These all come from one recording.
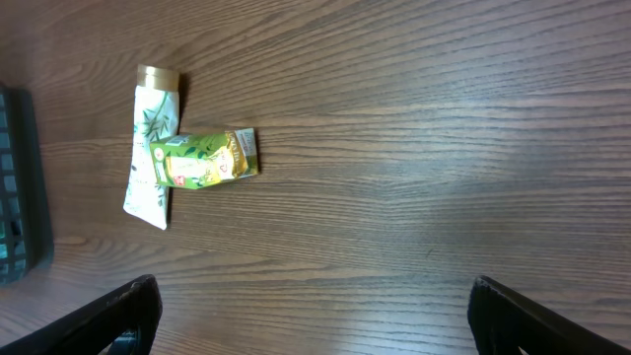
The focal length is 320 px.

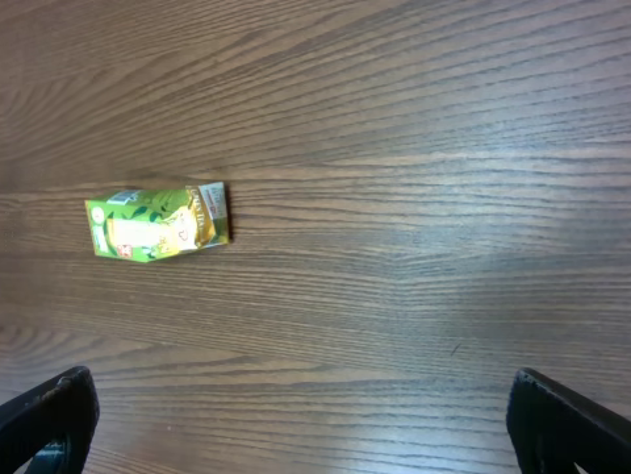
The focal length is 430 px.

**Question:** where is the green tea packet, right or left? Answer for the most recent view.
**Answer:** Left

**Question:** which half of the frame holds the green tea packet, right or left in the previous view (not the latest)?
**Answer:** Left

